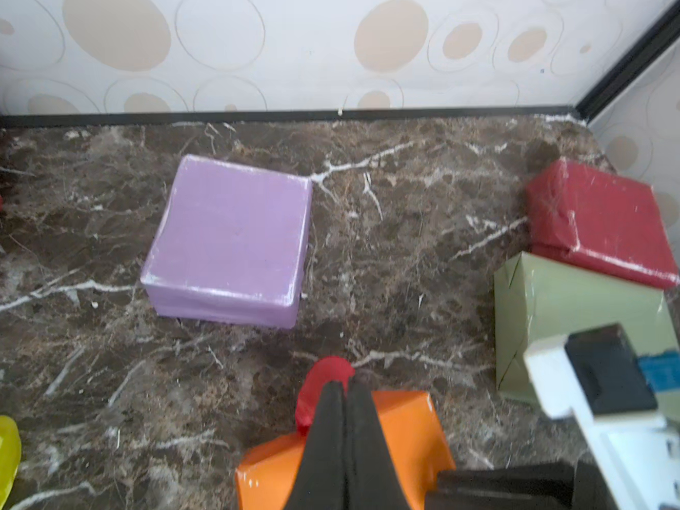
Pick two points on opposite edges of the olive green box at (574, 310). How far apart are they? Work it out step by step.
Real size ≈ 17.2 cm
Edges: (495, 341), (640, 285)
Size in the image = √((640 - 495)² + (341 - 285)²) = 155 px
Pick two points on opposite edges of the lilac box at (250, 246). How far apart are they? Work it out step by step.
Real size ≈ 13.3 cm
Edges: (157, 232), (305, 255)
Size in the image = √((305 - 157)² + (255 - 232)²) = 150 px
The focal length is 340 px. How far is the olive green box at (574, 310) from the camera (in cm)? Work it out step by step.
Distance from the camera = focal length × real size / size in the image = 340 × 17.2 / 155 = 37.7 cm
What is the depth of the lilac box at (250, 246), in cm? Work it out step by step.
Distance from the camera = focal length × real size / size in the image = 340 × 13.3 / 150 = 30.1 cm
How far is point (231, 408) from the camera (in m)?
0.32
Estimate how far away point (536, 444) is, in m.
0.35
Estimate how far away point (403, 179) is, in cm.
48.3
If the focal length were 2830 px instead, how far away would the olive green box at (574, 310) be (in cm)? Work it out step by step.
Distance from the camera = focal length × real size / size in the image = 2830 × 17.2 / 155 = 314.0 cm
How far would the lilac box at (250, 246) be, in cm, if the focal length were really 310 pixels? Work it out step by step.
Distance from the camera = focal length × real size / size in the image = 310 × 13.3 / 150 = 27.5 cm
